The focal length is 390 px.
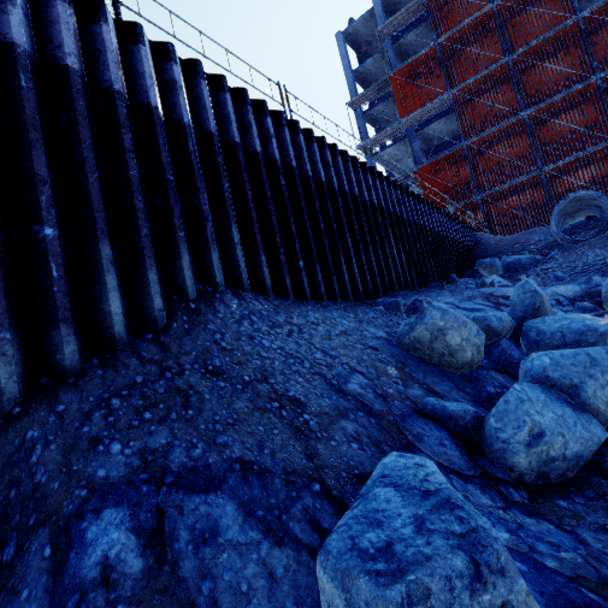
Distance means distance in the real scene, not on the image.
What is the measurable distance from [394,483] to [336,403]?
174 cm

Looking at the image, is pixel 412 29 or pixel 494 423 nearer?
pixel 494 423

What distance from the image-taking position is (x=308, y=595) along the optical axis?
2245mm

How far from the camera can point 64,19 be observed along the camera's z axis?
4.74 meters

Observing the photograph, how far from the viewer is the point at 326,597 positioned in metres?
1.74

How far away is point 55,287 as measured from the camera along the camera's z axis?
3815 millimetres

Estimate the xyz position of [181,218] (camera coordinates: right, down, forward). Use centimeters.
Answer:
(-162, -112, 528)

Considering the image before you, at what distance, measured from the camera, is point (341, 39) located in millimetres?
36339

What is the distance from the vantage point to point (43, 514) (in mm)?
2596

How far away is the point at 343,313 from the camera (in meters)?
6.82

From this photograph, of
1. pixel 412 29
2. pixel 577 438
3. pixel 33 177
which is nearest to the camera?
pixel 577 438

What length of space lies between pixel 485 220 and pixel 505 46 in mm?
11222

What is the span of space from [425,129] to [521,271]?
21278 millimetres

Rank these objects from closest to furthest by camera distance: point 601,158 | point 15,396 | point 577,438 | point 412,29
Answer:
point 15,396, point 577,438, point 601,158, point 412,29

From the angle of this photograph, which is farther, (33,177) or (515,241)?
(515,241)

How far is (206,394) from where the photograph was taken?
3731 mm

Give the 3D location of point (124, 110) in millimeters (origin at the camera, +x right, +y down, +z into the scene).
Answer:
(-2212, -2384, 5030)

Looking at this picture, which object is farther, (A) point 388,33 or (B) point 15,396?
(A) point 388,33

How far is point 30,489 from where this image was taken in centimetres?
275

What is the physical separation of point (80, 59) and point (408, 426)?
18.6 ft

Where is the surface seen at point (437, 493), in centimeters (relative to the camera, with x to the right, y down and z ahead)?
(76, 107, 209)

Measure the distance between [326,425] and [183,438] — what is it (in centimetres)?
131

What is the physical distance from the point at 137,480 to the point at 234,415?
3.17 feet
